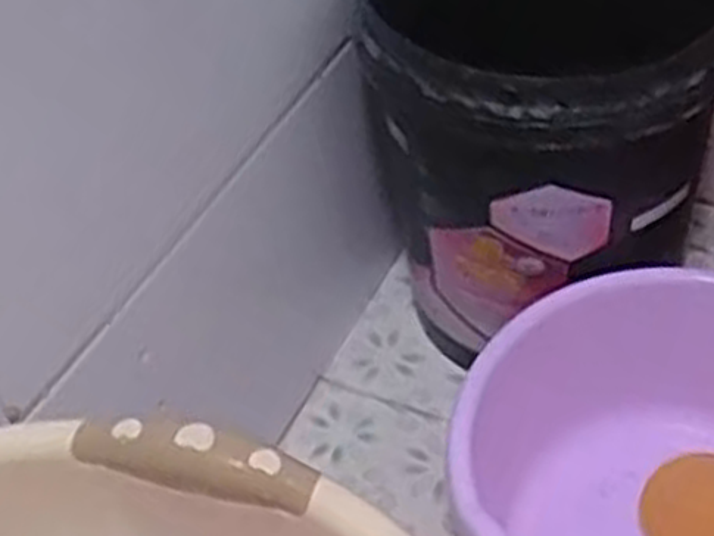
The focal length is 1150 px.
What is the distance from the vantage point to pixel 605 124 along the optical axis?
845 mm

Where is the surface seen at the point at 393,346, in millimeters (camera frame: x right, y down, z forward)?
(38, 80, 1174)

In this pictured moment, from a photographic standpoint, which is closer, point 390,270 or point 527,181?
point 527,181

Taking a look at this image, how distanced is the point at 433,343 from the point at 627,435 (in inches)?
9.52

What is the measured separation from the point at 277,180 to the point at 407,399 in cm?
25.3

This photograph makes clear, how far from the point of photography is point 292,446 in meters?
1.106

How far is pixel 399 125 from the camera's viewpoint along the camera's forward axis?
3.122 feet

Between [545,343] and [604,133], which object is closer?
[604,133]

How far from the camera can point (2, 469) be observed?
55.2cm

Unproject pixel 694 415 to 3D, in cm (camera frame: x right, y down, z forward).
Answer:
(30.0, 13.2, 99.9)

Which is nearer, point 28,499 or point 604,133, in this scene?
point 28,499

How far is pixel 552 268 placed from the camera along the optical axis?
3.165 ft

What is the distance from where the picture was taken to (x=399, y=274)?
1230 mm

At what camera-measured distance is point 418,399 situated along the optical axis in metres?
1.121

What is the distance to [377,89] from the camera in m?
0.944

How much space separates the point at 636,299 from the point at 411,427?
261mm

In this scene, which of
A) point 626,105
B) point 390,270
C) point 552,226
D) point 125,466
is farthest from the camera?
point 390,270

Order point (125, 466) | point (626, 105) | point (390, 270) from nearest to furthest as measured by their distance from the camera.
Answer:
point (125, 466) < point (626, 105) < point (390, 270)

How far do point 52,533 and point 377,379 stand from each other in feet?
1.954

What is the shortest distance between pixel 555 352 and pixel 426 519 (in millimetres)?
198

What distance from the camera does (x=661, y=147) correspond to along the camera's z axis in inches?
34.49

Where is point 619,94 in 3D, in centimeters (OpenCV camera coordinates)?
(19.4, -12.8, 83.3)

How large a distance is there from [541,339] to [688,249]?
1.208 feet
